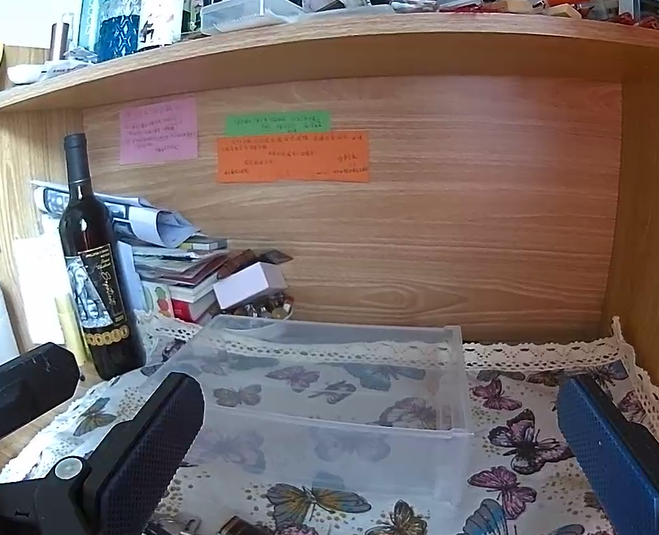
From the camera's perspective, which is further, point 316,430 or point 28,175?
point 28,175

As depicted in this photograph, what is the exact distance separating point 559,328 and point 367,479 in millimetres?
357

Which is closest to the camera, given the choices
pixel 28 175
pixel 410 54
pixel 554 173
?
pixel 410 54

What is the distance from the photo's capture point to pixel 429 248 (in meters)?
0.51

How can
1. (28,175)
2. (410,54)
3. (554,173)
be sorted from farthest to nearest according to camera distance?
1. (28,175)
2. (554,173)
3. (410,54)

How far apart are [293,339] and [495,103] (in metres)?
0.36

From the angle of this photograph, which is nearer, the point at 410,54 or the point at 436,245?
the point at 410,54

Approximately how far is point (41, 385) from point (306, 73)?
411mm

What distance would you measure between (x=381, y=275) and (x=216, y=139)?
0.29 metres

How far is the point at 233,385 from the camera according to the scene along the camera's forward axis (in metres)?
0.44

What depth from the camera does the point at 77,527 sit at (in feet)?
0.16

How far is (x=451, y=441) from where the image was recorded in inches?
9.78

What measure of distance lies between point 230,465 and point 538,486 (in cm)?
25.1

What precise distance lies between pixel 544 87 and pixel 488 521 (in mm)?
453

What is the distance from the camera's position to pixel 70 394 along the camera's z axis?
4.35 inches

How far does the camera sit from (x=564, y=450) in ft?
0.95

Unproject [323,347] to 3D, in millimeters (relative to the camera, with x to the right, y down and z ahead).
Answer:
(-8, 93, 485)

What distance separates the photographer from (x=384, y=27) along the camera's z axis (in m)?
0.25

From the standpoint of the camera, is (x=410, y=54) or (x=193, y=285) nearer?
(x=410, y=54)

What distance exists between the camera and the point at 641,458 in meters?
0.06

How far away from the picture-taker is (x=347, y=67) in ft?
1.29

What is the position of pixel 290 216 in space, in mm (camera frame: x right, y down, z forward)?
(-51, -66, 544)

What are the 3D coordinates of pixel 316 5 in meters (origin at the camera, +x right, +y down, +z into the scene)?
(-0.015, -0.201, 0.279)
